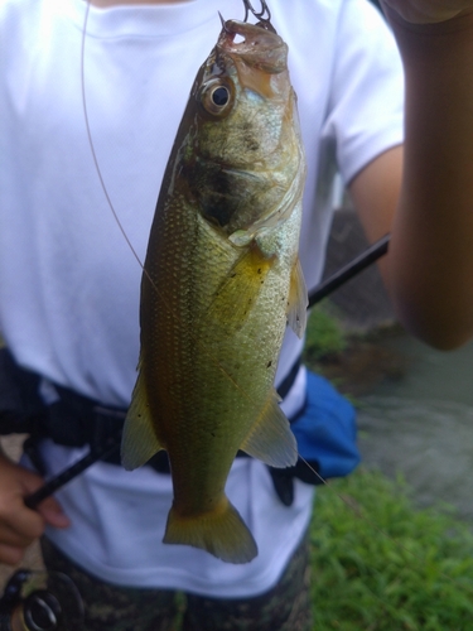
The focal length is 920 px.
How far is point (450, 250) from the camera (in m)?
0.63
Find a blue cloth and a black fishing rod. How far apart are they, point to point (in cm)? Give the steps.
Blue cloth: at (327, 429), depth ≈ 78.4 cm
Black fishing rod: at (115, 439), depth ≈ 71.5 cm
Difference in the image plane ≈ 17.1 cm
Depth difference = 78.4 - 71.5 = 6.9 cm
Distance = √(difference in the image plane² + depth difference²) = √(17.1² + 6.9²) = 18.4 cm
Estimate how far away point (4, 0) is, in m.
0.68
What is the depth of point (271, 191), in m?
0.54
